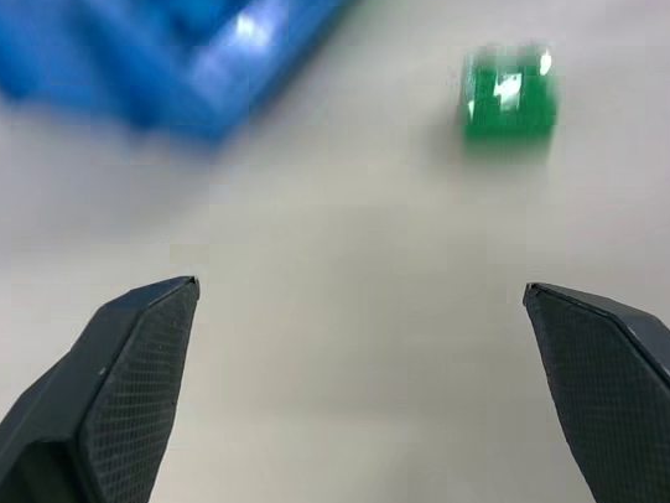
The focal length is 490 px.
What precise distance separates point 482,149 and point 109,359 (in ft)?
0.532

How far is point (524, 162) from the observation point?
18.2 cm

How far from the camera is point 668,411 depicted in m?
0.062

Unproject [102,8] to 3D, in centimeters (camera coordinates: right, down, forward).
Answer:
(-8.2, -8.6, 17.2)

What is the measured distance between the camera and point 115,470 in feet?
0.205

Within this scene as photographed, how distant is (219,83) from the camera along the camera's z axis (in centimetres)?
18.9

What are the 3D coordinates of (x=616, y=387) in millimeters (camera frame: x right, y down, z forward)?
(41, 20, 71)

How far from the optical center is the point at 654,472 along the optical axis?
0.064 m

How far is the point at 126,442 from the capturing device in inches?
2.59

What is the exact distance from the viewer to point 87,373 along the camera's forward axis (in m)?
0.062

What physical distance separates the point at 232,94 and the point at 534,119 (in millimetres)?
114

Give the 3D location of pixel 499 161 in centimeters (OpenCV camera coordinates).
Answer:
(6.2, -3.4, 18.5)

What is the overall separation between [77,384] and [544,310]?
0.081 m

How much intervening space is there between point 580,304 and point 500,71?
0.133m

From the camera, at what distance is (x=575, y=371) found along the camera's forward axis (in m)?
0.082

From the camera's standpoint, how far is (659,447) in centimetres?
6.3

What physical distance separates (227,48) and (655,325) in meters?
0.172

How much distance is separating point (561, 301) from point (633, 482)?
3.2 cm
